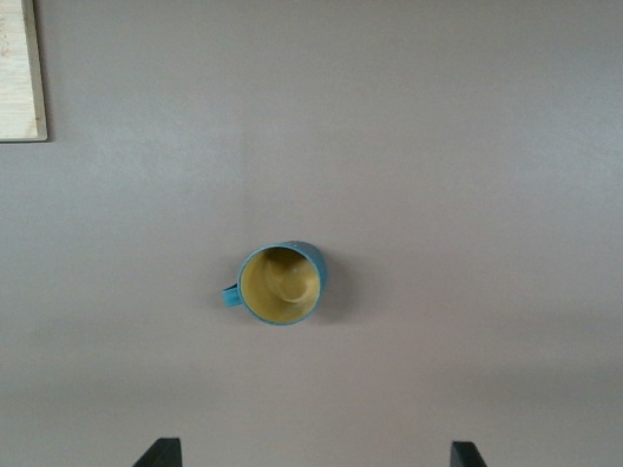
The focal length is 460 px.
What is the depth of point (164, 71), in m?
0.515
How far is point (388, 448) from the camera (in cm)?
57.2
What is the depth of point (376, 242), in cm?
53.4
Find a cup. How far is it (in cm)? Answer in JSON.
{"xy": [283, 276], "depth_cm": 54.4}
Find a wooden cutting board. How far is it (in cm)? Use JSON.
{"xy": [6, 73], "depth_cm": 51.6}
